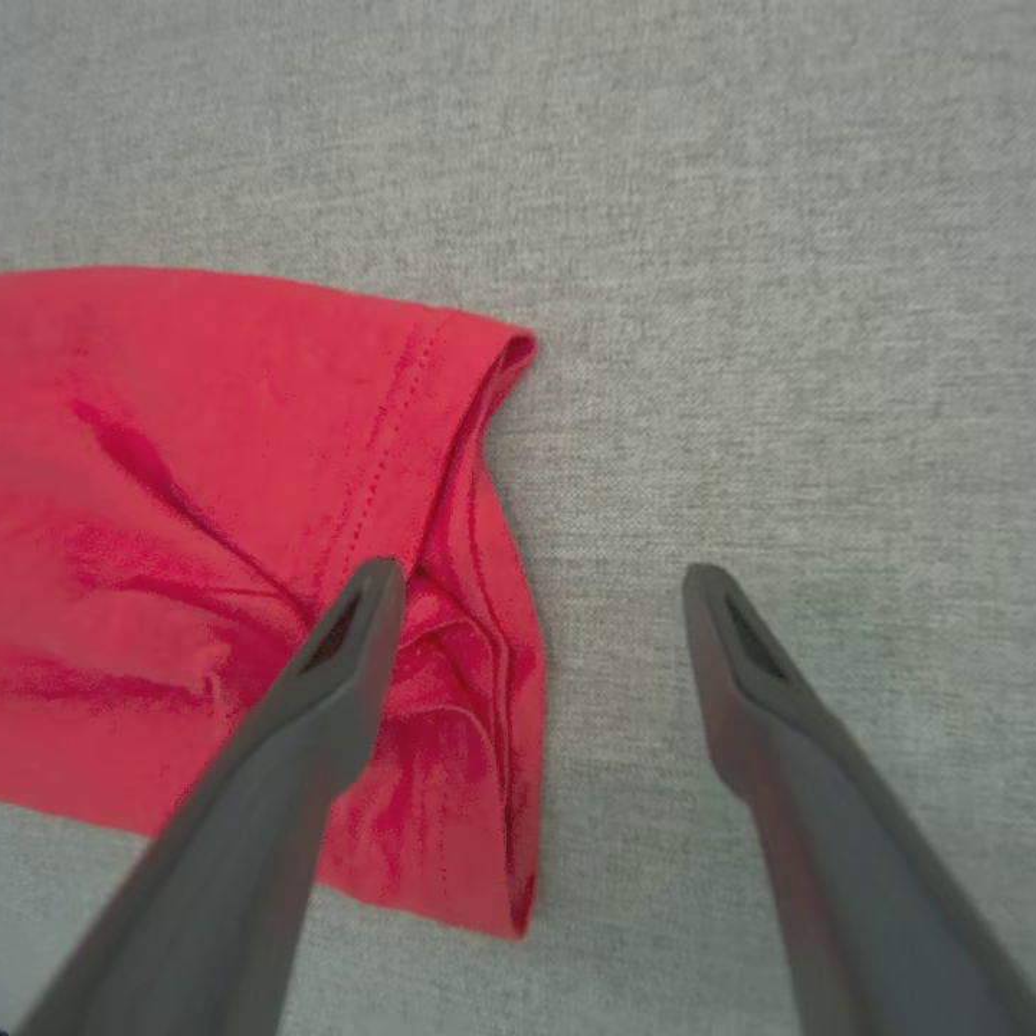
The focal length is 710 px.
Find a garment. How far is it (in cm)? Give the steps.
Location: (28, 475)
Edges: (25, 807), (120, 268)
Apparent size = √((120 − 25)² + (807 − 268)²) = 547 px
Actual size ≈ 13.4 cm
Depth = focal length × actual size / apparent size = 710 × 13.4 / 547 = 17.4 cm
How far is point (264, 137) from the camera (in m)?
0.160
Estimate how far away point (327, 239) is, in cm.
15.3
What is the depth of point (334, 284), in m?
0.152
